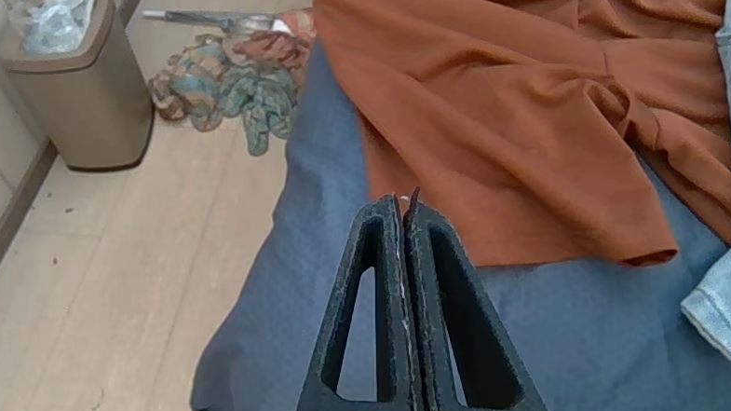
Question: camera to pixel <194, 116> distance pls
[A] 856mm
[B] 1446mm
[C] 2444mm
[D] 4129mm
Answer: B

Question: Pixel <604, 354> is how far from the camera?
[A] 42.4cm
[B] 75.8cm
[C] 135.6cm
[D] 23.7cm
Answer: A

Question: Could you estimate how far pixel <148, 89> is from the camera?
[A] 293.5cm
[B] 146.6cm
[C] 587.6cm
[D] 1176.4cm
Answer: B

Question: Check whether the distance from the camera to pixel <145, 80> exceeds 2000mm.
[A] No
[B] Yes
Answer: A

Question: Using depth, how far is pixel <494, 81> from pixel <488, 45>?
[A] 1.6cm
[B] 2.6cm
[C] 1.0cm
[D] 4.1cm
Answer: D

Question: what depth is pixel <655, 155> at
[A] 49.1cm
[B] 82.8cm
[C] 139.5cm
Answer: A

